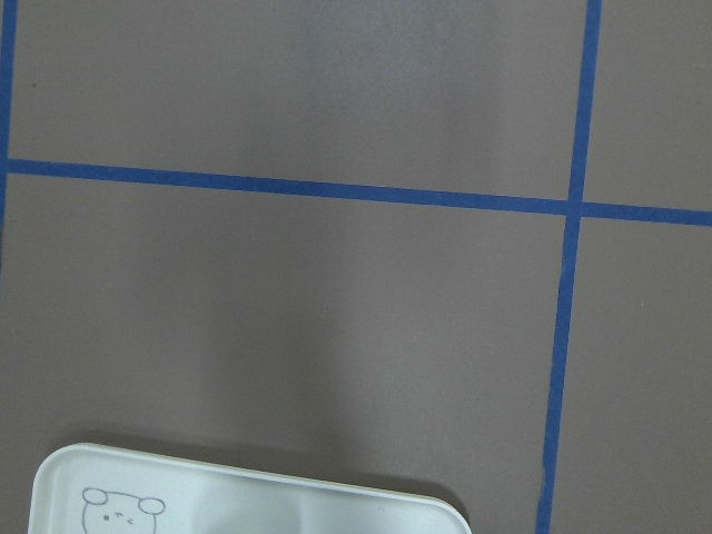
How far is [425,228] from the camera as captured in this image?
0.36 metres

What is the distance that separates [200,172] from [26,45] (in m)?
0.15

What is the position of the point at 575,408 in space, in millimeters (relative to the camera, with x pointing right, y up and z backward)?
(153, -101, -358)

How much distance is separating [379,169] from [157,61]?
0.17 meters

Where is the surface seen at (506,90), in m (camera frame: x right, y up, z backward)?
(0.103, 0.120, -0.352)

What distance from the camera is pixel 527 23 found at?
0.35 meters

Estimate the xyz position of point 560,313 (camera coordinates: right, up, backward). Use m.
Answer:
(0.142, -0.033, -0.356)

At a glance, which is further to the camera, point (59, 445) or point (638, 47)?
point (59, 445)

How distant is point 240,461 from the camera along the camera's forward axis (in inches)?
14.43

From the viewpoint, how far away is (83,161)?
0.36 meters

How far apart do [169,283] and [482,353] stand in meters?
0.23

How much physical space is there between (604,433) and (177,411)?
0.991 ft

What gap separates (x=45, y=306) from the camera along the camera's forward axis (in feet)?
1.20

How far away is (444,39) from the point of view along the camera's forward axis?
0.35m

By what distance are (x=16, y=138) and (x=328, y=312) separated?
25.4 centimetres

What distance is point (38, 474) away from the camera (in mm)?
359

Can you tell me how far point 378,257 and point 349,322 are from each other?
5.0 centimetres

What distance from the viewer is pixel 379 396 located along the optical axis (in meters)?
0.36

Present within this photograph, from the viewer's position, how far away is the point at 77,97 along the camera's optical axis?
36.0 cm
